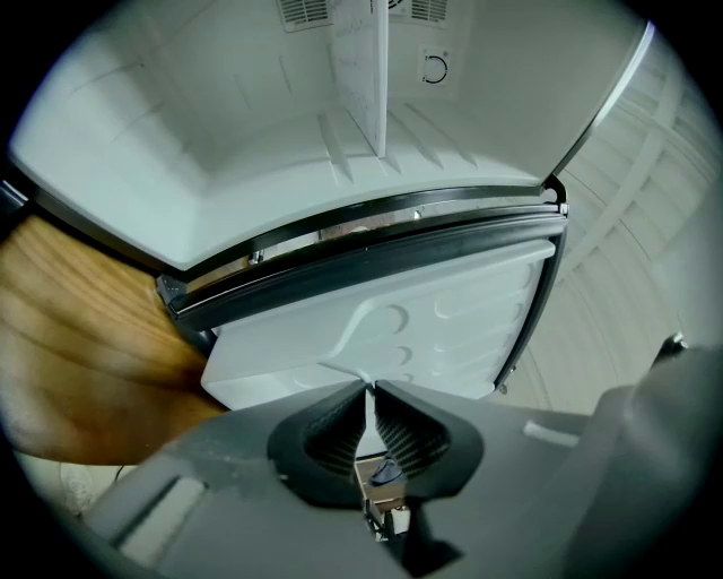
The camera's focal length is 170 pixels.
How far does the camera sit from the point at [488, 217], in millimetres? 124 millimetres.
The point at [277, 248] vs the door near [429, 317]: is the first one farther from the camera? No.
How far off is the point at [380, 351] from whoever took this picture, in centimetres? 19.0 centimetres.
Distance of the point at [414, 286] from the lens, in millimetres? 127 millimetres.
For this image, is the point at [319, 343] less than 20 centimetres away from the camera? Yes.
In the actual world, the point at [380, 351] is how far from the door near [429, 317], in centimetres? 6.7 centimetres.
